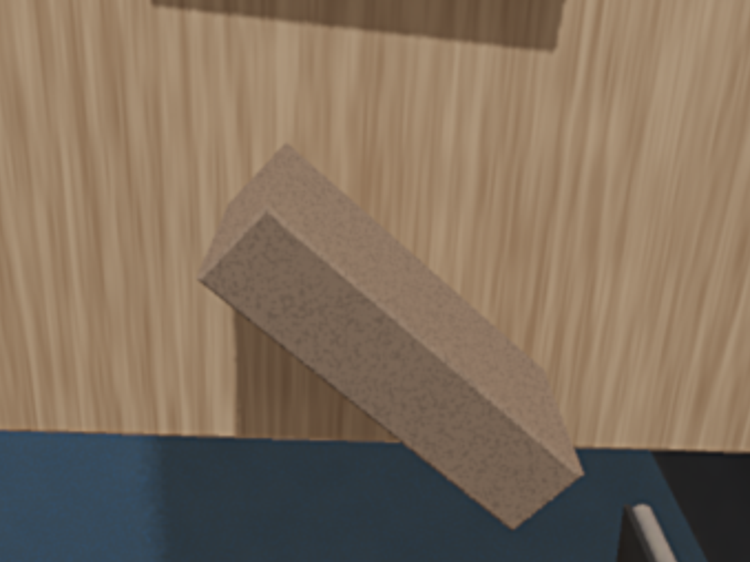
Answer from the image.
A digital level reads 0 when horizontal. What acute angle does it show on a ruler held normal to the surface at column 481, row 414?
about 90 deg
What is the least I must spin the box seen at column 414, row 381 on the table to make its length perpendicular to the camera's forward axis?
about 44 deg
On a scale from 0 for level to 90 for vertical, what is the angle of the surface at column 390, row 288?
about 90 deg
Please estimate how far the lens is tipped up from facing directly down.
about 25 deg
